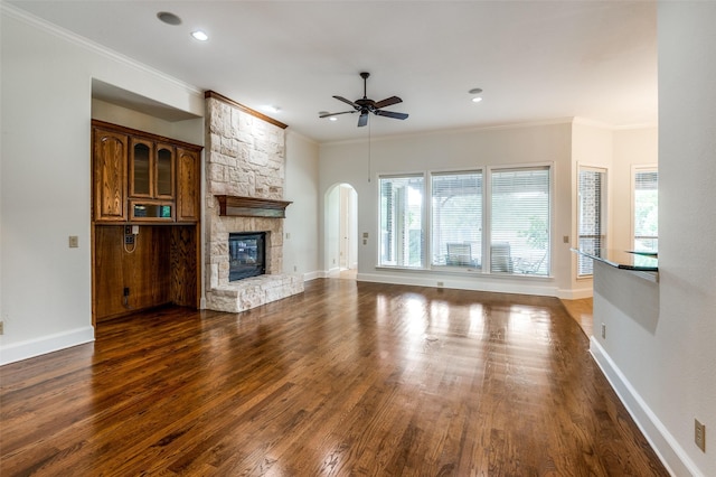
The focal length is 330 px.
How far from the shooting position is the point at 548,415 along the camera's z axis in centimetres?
224

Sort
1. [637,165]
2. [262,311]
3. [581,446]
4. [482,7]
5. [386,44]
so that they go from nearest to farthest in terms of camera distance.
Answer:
[581,446] → [482,7] → [386,44] → [262,311] → [637,165]

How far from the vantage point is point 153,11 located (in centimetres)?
302

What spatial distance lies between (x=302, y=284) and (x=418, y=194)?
3.14 m

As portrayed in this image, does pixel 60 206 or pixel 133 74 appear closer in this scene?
pixel 60 206

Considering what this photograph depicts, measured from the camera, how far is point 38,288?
3.25m

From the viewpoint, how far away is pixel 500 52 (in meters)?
3.65

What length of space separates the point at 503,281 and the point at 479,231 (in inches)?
42.7

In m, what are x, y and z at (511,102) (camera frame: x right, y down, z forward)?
(2.41, -2.13, 5.14)

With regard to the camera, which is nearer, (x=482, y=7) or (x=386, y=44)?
(x=482, y=7)

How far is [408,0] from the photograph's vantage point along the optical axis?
2828 mm

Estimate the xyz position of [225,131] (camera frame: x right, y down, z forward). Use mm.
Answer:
(-2085, -1681, 5168)

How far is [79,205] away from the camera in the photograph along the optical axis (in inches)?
140

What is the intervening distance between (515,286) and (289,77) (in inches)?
210

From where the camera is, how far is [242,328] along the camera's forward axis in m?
4.11

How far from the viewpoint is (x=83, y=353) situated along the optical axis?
10.9 feet

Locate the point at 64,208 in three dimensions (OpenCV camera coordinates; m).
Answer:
(-3.06, -0.31, 3.43)

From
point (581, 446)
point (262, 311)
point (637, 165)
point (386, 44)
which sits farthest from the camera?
point (637, 165)

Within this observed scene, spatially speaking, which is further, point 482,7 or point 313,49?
point 313,49

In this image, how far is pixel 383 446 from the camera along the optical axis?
1.93 m

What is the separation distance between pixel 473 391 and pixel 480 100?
4.26 metres

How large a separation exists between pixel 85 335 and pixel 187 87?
3425 millimetres

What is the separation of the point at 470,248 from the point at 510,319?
235 cm
